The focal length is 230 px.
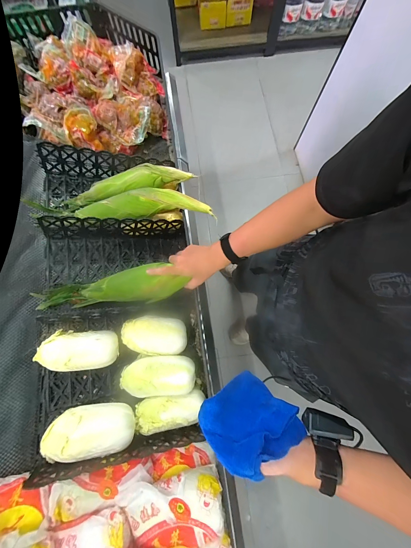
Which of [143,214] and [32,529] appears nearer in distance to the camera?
[32,529]

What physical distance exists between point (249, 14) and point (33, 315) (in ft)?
8.639

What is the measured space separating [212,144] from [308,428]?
221.0 cm

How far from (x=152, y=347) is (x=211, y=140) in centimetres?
203.1

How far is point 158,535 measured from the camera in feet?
1.384

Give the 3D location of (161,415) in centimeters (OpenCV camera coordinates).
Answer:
(-10.4, 33.2, 54.5)

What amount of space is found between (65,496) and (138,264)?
0.522m

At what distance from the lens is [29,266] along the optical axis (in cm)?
59.6

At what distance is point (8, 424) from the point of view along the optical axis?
504mm

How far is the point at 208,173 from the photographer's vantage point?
156.7 centimetres

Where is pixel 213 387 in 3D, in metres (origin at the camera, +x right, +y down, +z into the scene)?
(0.022, 0.309, 0.633)

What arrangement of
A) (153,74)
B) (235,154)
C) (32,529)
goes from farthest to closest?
(235,154), (153,74), (32,529)

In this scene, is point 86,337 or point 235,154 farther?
point 235,154

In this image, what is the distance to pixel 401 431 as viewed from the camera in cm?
21.7

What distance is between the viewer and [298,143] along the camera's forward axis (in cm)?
181.7

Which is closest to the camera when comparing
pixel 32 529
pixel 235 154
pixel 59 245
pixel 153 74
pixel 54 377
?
pixel 32 529

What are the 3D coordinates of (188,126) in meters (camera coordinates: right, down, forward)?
(-0.148, -1.276, 2.004)

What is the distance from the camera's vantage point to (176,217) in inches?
29.31

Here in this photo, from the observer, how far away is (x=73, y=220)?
571 mm

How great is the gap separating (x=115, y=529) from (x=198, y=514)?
0.498ft

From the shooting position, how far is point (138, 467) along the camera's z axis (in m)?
0.497

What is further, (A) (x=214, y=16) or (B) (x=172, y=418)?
(A) (x=214, y=16)

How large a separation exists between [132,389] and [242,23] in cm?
272.9
